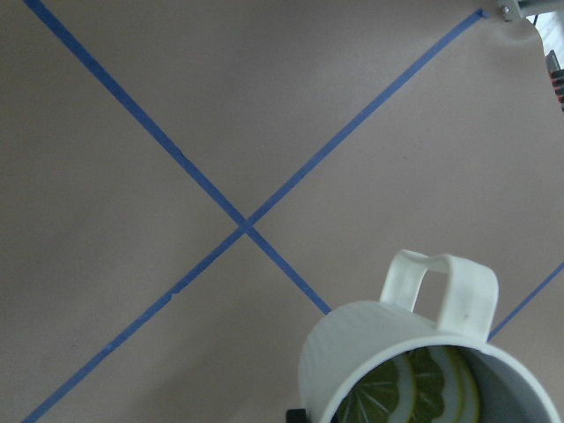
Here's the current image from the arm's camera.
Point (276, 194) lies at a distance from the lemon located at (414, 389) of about 10.0 inches.
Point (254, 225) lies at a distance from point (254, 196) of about 1.2 inches.
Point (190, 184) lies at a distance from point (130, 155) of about 2.4 inches.
